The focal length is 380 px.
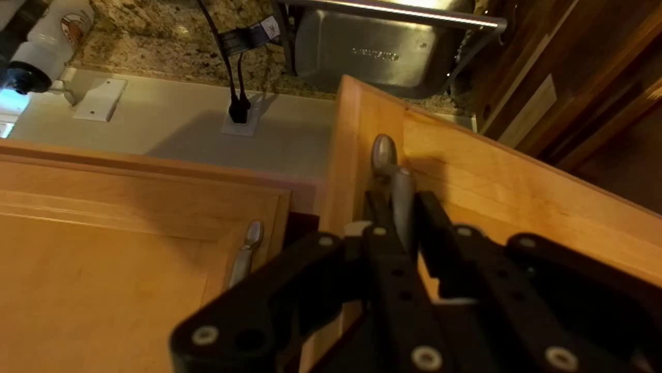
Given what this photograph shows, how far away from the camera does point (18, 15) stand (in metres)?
0.740

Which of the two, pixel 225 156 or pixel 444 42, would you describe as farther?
pixel 225 156

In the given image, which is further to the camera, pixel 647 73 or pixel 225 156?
pixel 225 156

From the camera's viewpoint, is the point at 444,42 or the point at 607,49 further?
the point at 444,42

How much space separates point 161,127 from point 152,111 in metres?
0.047

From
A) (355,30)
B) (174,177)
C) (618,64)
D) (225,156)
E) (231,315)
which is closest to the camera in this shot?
(231,315)

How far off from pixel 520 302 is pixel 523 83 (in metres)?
0.585

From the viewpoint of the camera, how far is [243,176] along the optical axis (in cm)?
37.6

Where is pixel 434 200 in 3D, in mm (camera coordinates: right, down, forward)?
(42, 5, 157)

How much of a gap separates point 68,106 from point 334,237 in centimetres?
87.3

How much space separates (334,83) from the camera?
731mm

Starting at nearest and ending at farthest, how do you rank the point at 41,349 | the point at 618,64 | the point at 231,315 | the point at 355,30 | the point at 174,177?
the point at 231,315 < the point at 41,349 < the point at 174,177 < the point at 618,64 < the point at 355,30

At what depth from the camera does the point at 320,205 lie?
370 millimetres

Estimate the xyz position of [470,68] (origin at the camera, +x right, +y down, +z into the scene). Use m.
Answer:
(0.295, -0.256, 0.815)

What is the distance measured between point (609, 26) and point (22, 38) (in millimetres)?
960

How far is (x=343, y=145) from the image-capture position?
187 mm

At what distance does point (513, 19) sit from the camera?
642 millimetres

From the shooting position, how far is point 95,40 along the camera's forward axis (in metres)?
0.847

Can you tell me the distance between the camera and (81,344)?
0.946ft

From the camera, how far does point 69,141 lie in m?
0.744

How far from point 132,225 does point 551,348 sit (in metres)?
0.338

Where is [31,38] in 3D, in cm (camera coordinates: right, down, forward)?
(-57.1, -28.2, 71.9)

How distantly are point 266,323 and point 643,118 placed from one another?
1.972 feet
